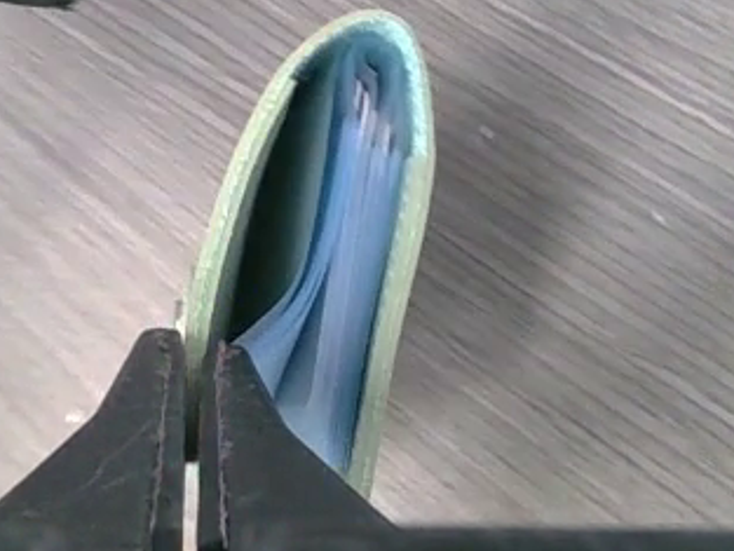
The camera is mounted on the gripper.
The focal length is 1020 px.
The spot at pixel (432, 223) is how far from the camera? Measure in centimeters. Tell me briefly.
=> Approximately 25.4 cm.
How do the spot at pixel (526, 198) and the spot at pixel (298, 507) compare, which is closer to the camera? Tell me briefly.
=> The spot at pixel (298, 507) is nearer.
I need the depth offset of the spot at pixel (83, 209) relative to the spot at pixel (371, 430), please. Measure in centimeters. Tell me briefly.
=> By about 13.3 cm.
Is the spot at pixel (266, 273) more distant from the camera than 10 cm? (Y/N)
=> Y
